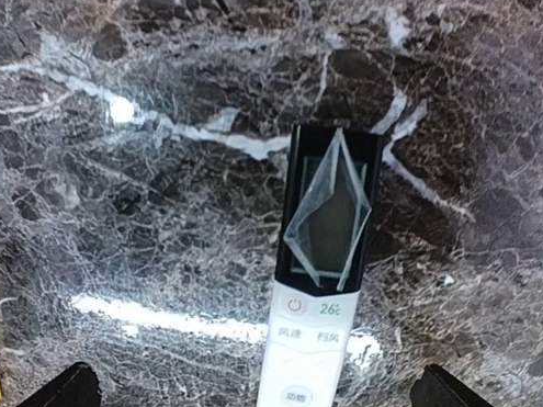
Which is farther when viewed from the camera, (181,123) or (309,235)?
(181,123)

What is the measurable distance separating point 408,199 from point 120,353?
147mm

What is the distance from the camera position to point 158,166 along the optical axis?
5.62 inches

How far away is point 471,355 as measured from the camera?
0.145 meters

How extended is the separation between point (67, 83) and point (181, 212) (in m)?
0.076

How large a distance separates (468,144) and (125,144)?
0.443ft

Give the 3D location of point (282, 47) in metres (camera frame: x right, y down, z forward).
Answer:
(0.004, -0.057, 0.130)

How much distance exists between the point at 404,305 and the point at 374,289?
0.015 m

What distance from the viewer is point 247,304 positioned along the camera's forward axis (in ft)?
0.490

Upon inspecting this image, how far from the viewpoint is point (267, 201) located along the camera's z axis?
5.56 inches

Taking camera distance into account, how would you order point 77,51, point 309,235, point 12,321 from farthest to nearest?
1. point 12,321
2. point 77,51
3. point 309,235

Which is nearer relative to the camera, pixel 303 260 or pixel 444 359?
pixel 303 260

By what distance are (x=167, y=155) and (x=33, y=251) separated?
0.286 feet

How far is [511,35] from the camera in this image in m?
0.120

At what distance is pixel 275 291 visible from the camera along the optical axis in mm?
121

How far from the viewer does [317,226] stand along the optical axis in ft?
0.376

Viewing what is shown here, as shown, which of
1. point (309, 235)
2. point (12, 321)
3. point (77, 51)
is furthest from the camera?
point (12, 321)

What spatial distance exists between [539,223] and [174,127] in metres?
0.156

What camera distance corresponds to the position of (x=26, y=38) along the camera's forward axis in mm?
138

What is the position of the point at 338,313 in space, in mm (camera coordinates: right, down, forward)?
(22, 36, 119)

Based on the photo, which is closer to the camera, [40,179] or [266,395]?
[266,395]

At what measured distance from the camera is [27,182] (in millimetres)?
150

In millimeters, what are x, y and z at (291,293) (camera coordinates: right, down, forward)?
(6, 29, 120)
